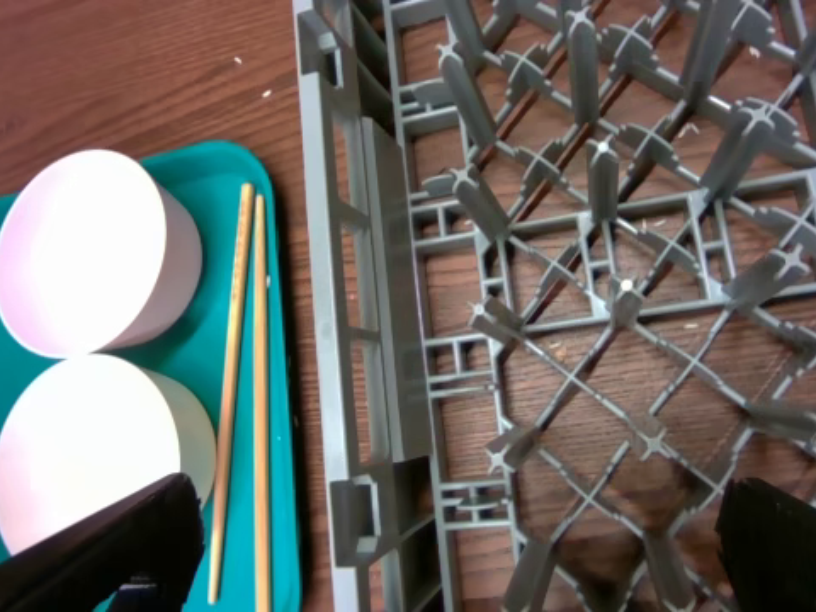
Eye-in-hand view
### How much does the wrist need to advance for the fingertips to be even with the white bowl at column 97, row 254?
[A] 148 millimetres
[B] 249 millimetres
B

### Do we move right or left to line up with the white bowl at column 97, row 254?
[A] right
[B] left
B

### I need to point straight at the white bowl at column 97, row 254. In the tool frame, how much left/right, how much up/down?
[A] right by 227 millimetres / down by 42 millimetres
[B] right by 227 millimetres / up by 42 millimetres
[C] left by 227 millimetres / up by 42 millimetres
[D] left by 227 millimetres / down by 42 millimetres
D

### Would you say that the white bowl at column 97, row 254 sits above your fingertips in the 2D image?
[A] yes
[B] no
A

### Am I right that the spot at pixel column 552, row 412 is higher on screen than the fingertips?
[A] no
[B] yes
B

